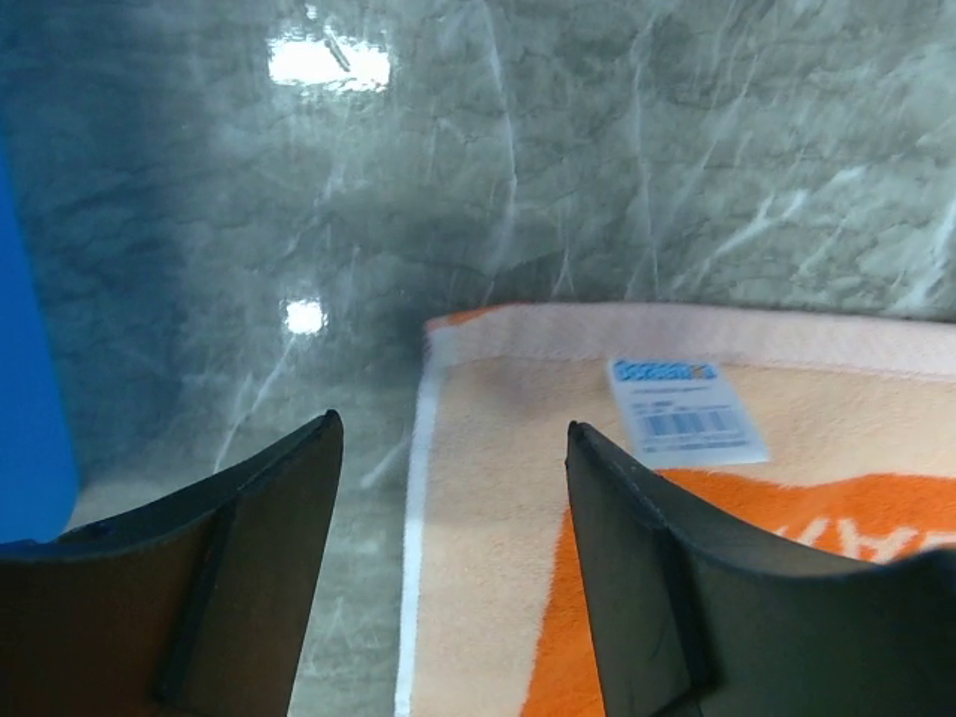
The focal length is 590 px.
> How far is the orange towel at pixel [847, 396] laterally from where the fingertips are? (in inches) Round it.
Right 5 inches
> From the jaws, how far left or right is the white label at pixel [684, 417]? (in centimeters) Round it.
Right 6 centimeters
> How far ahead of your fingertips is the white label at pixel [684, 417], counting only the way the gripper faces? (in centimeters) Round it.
1 centimeter
